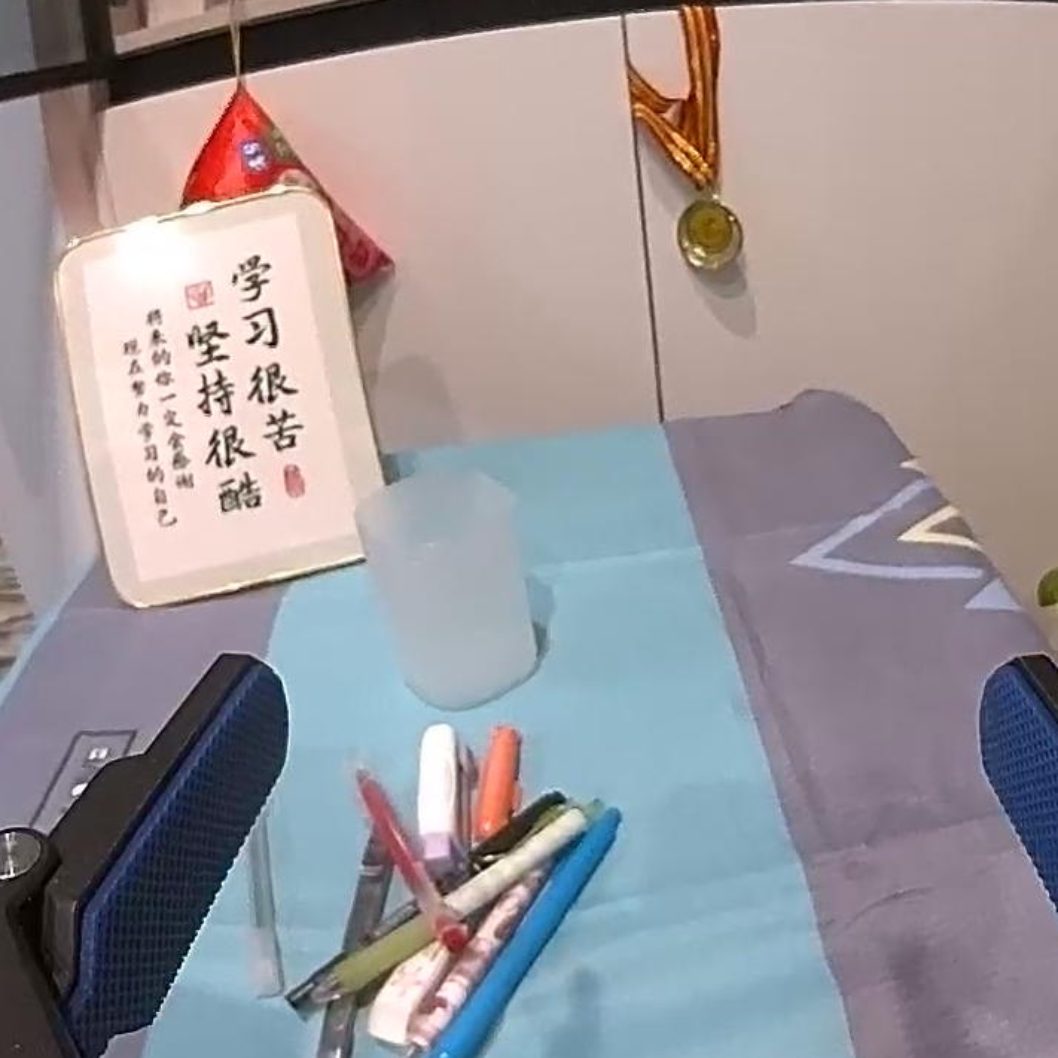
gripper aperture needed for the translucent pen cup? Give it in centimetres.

Around 6.9 cm, I'd say.

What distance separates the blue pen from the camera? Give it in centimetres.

Estimated at 31.3 cm.

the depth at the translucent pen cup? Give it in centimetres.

Somewhere near 40.5 cm.

